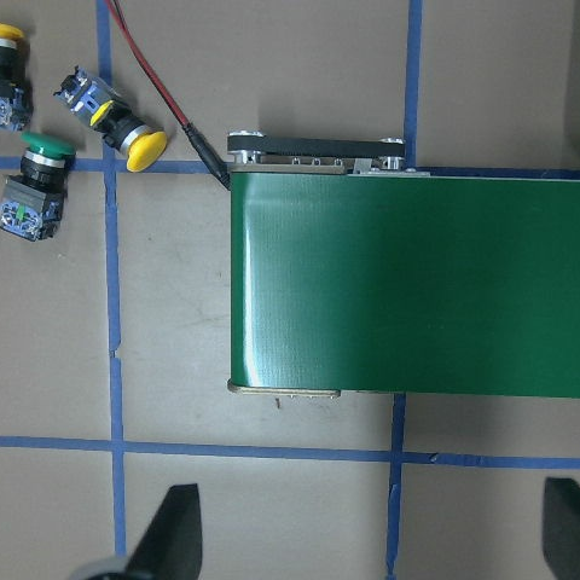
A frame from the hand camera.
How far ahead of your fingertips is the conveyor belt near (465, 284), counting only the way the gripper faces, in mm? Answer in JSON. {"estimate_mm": 224}
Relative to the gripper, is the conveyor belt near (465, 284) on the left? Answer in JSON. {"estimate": false}
